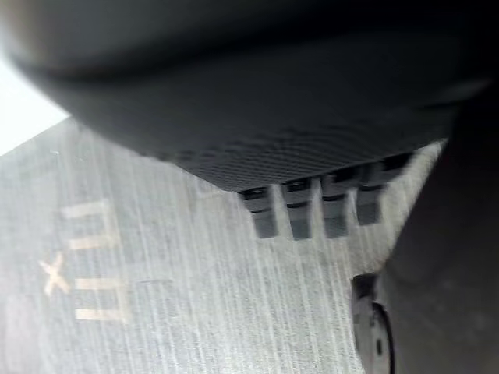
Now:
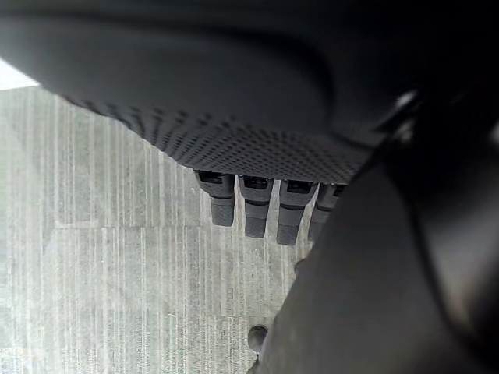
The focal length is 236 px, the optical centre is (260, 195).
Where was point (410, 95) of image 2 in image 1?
moved
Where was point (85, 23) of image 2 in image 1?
on the gripper
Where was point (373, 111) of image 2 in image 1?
moved
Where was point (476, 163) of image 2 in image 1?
out of view
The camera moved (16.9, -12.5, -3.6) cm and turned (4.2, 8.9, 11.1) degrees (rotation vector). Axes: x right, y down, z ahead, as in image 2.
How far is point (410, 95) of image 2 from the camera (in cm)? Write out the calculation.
In image 1: it moved, so can't triangulate
Depth: about 5.5 cm
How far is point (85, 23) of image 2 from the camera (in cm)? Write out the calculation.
In image 1: it moves with the camera, so can't triangulate
Depth: about 4.1 cm
